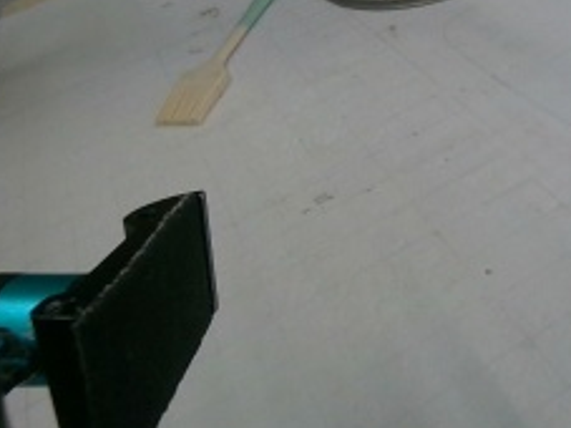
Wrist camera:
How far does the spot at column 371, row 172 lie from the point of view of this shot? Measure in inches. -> About 9.8 inches from the camera.
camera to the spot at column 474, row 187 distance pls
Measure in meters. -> About 0.224 meters from the camera.
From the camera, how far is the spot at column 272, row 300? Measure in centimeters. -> It's about 21.8 centimeters away.
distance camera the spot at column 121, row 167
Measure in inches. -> Roughly 12.3 inches.
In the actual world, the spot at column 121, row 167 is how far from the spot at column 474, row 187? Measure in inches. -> It comes to 7.4 inches.
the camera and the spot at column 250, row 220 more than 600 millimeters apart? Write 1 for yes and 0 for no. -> 0
